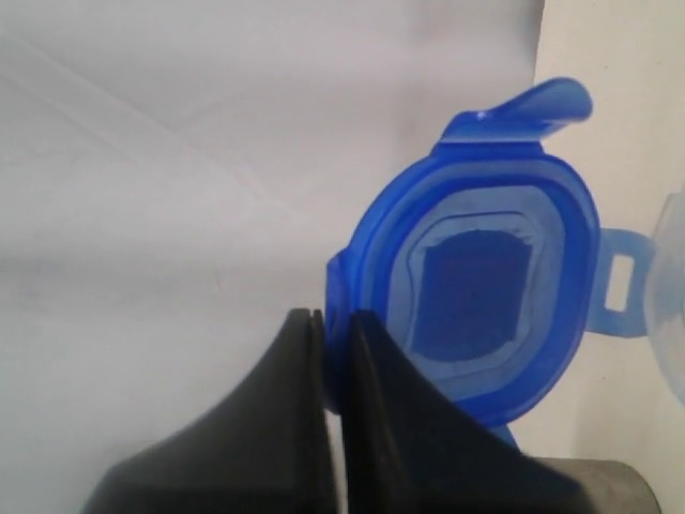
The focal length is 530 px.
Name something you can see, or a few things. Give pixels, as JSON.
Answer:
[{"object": "blue lid", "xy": [481, 296]}]

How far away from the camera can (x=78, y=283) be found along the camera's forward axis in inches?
14.85

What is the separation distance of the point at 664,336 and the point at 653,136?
0.417 ft

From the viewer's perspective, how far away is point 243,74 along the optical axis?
15.41 inches

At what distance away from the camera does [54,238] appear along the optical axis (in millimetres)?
369

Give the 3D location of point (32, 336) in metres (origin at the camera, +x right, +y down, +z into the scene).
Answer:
(-0.216, 0.072, 0.373)

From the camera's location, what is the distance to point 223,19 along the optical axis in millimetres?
383

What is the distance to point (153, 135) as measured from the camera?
0.379m

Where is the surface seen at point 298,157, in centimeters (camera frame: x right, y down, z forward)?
(-3.3, -5.9, 41.1)

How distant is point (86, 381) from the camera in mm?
386

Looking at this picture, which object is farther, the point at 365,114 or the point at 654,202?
the point at 365,114

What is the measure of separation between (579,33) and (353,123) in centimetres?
18.8

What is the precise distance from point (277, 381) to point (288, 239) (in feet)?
1.109

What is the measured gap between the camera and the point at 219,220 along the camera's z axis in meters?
0.399

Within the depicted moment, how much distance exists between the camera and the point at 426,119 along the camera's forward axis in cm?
43.7

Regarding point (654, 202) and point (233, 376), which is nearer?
point (654, 202)

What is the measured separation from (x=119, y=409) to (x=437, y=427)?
386 mm
